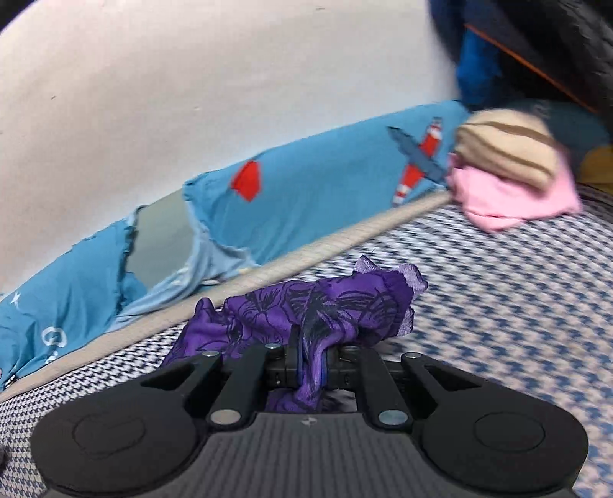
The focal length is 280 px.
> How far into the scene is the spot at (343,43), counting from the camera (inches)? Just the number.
16.9
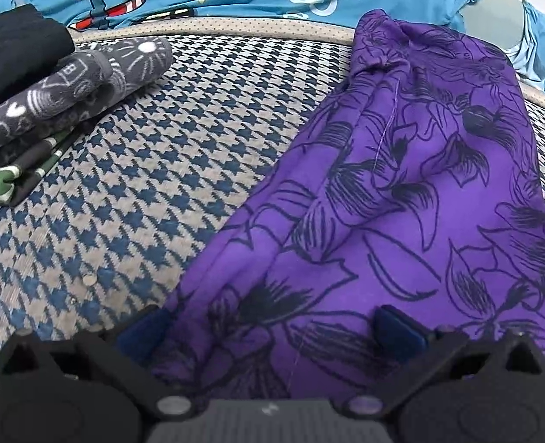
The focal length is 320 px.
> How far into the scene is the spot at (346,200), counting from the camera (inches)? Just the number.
7.4
